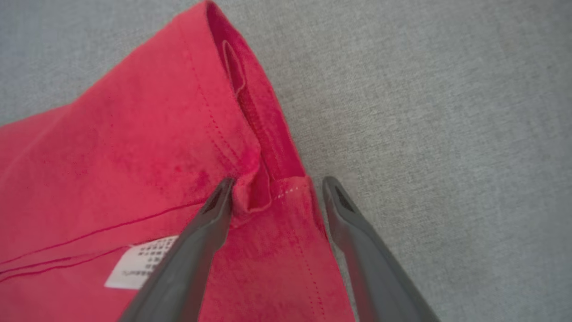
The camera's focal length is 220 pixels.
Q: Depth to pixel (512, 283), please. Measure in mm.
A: Around 100 mm.
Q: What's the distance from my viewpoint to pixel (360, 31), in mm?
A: Around 109 mm.
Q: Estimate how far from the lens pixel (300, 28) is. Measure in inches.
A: Around 4.4 in.
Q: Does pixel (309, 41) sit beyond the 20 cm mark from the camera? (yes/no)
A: No.
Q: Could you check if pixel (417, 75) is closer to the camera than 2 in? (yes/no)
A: No.
